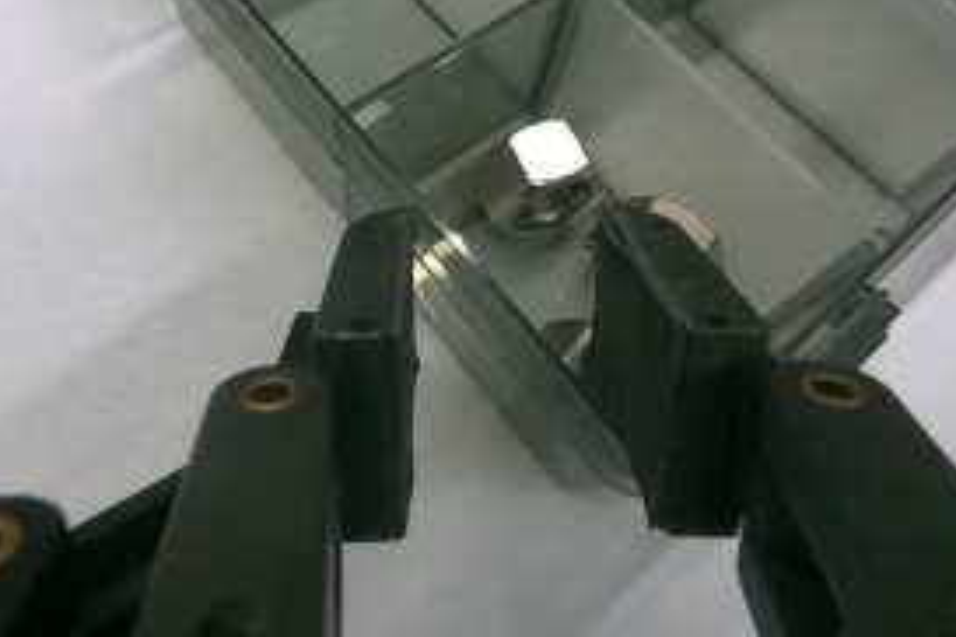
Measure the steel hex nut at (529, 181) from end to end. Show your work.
True span ≈ 2.0 cm
Edge pixels: (482, 206), (585, 154)
Apparent span = √((585 − 482)² + (206 − 154)²) = 115 px
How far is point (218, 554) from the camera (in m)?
0.049
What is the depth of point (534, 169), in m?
0.120
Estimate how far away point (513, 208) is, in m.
0.126
